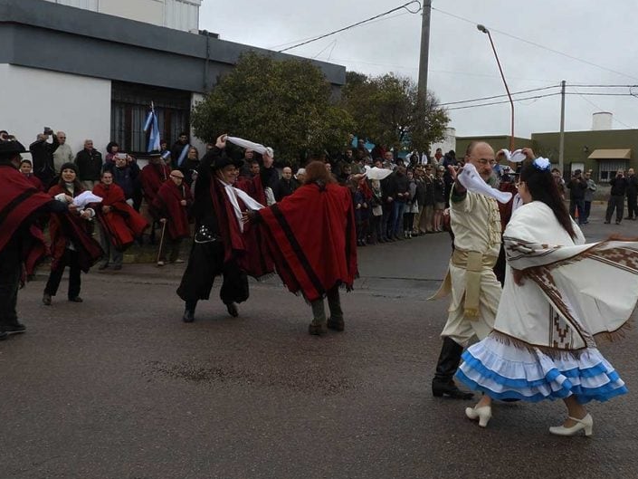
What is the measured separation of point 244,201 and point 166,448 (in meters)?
4.10

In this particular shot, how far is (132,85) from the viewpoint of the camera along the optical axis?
63.7ft

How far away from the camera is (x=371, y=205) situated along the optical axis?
54.7 ft

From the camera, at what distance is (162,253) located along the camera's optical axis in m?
13.9

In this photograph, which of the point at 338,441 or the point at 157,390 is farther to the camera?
the point at 157,390

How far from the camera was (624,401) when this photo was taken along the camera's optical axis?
5.62m

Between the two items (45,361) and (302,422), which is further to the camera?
(45,361)

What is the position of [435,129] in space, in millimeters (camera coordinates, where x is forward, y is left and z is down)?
(24464, -3709, -3479)

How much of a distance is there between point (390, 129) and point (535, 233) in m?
19.9

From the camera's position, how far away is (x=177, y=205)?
13.7 m

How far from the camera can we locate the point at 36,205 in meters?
7.40

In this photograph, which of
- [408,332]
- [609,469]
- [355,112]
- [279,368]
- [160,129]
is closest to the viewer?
[609,469]

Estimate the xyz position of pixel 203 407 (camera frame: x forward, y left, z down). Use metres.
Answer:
(5.42, 0.81, 1.18)

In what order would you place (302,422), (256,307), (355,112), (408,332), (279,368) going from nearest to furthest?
(302,422)
(279,368)
(408,332)
(256,307)
(355,112)

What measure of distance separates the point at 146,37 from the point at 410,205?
309 inches

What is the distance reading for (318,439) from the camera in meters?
4.81

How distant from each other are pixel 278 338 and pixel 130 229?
4556 millimetres

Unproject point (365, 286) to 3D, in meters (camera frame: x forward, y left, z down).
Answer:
(12.32, -0.74, 0.75)

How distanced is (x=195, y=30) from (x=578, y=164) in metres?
35.5

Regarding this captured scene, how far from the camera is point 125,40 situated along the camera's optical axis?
62.1 ft

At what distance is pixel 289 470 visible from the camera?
170 inches

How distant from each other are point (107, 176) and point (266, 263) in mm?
4212

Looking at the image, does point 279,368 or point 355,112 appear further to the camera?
point 355,112
